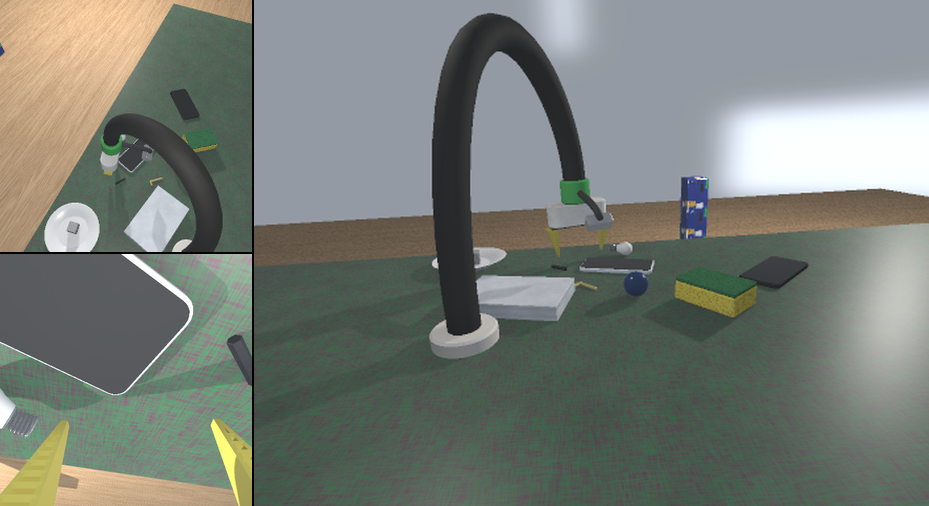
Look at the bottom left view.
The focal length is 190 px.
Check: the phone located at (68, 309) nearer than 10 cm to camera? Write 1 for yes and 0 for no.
1
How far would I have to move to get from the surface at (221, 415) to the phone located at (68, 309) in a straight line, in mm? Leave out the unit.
127
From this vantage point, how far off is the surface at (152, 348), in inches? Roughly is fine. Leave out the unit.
4
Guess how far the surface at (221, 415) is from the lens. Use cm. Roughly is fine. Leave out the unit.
15
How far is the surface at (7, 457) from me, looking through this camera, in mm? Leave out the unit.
1586
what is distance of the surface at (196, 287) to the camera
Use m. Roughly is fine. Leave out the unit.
0.09
